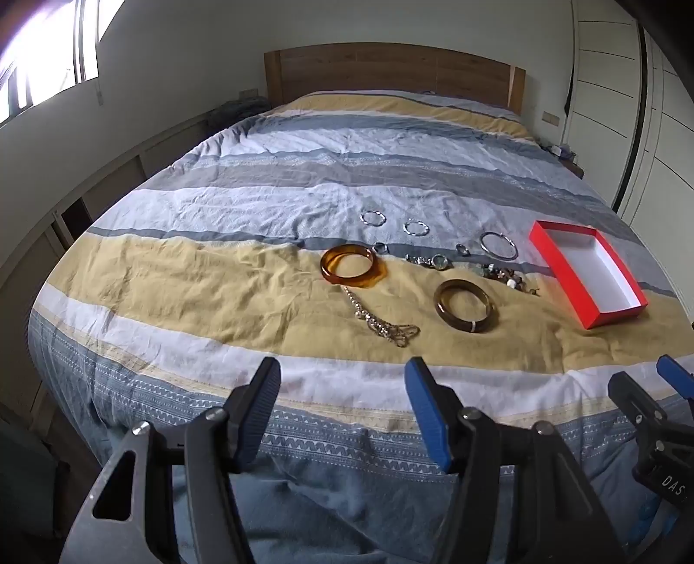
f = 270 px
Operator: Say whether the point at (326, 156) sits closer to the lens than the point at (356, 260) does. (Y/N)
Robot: N.
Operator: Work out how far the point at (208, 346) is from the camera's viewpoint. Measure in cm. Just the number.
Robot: 26.1
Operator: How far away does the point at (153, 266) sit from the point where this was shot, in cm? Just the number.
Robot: 35.4
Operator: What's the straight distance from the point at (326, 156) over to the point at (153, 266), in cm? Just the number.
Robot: 51.6
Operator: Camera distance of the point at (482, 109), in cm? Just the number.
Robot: 117.1
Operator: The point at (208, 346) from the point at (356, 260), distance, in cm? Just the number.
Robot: 21.4
